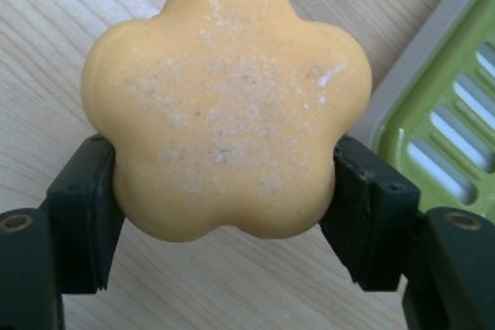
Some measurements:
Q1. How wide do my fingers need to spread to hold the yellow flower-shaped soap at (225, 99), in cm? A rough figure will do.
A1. about 6 centimeters

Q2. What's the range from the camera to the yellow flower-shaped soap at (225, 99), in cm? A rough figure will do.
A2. about 7 centimeters

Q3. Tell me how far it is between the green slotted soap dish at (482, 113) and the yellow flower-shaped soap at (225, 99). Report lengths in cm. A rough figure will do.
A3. about 15 centimeters

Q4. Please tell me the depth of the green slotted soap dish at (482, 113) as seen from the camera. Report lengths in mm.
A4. about 159 millimeters

